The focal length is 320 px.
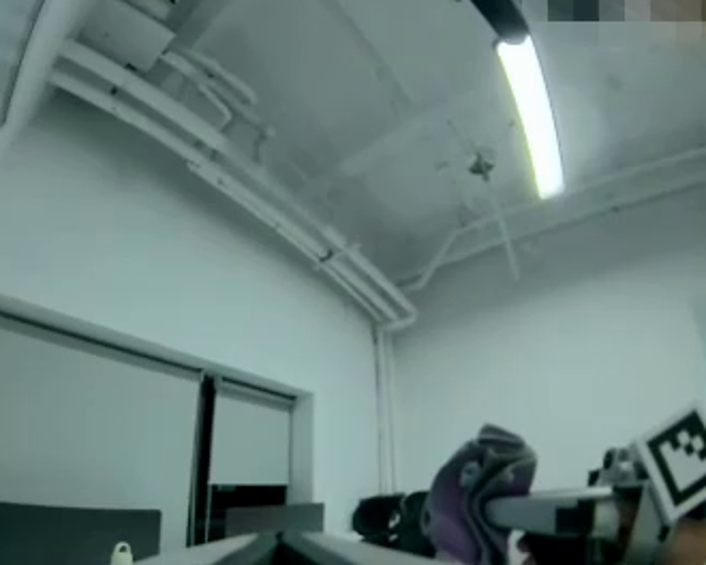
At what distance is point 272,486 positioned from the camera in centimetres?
184.1

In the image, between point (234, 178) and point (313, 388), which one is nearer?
point (234, 178)

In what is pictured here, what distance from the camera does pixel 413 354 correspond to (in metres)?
3.543

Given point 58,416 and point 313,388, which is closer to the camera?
point 58,416

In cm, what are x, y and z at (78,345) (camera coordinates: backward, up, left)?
(-111.9, -21.9, 124.2)

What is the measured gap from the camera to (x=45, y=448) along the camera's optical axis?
0.802m

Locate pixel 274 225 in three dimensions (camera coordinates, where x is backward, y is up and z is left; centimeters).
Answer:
(-223.9, 40.3, 52.0)

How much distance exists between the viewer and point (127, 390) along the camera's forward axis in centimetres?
124.0

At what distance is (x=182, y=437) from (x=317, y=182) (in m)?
2.306

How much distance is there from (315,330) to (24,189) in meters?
2.148

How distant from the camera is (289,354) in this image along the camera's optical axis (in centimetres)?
221.4

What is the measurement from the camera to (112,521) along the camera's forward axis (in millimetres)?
771

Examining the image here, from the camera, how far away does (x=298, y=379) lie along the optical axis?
2183 millimetres

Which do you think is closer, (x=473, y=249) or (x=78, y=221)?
(x=78, y=221)

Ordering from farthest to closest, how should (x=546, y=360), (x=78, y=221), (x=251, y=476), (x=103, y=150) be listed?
(x=546, y=360)
(x=251, y=476)
(x=103, y=150)
(x=78, y=221)

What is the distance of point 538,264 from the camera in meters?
3.360

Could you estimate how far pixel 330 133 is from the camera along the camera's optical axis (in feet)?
8.755

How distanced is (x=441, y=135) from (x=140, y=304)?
8.567ft

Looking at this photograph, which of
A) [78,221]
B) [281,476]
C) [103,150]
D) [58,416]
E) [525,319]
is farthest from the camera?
[525,319]

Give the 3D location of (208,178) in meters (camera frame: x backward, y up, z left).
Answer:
(-1.819, 0.650, 0.810)

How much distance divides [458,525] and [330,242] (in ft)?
8.072

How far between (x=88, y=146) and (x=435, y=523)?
216.8 centimetres

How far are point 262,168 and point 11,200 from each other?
131.3 cm
